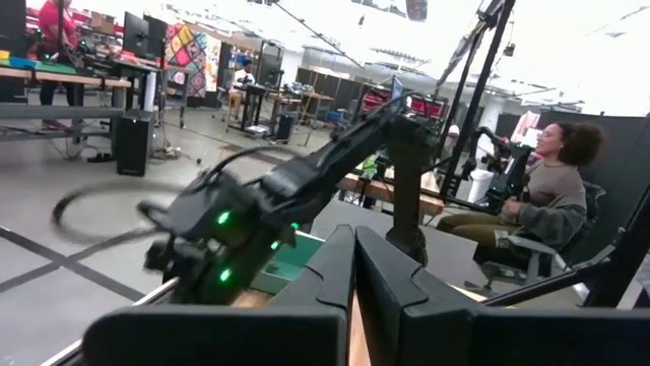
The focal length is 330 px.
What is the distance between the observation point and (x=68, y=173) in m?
3.036

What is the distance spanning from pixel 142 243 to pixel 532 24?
5213 millimetres

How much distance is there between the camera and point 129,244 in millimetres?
2205

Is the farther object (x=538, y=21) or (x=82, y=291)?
(x=538, y=21)

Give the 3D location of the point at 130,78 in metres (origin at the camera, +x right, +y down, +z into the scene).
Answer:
(-2.262, -1.229, 3.751)

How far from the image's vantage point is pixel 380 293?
72 mm

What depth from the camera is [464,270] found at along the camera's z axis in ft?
5.467

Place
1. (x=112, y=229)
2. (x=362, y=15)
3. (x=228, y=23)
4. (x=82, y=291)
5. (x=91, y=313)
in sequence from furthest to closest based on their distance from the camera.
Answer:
(x=228, y=23) > (x=362, y=15) > (x=112, y=229) > (x=82, y=291) > (x=91, y=313)

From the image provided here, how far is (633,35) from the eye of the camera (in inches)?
150.77

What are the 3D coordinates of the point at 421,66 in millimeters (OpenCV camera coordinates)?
(1505, -1885, 5193)

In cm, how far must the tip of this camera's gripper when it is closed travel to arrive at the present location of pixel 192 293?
30.9

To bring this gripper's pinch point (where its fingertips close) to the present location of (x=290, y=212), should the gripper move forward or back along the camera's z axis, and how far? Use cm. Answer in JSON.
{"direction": "forward", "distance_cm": 25.2}

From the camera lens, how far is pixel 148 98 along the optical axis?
408.9 cm

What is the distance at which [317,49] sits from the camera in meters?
5.494

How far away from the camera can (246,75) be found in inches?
225.59

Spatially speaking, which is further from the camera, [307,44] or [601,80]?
[307,44]

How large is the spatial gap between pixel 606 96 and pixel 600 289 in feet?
16.465

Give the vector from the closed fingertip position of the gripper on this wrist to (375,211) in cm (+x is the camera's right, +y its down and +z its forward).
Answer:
(23.9, 11.7, 159.2)

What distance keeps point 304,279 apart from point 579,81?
18.740 ft

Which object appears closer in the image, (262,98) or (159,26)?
(159,26)

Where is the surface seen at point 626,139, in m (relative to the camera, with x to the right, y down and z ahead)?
(2.809, -0.430, 3.053)

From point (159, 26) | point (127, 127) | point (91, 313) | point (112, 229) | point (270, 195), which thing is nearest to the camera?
point (270, 195)

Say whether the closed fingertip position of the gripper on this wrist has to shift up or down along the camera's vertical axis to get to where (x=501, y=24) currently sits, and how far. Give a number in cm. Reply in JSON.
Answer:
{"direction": "up", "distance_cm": 76.0}

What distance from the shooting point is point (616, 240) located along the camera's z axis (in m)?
0.585

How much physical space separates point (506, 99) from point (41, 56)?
585.0cm

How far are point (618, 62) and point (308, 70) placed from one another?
4.220m

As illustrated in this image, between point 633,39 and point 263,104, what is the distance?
5.269m
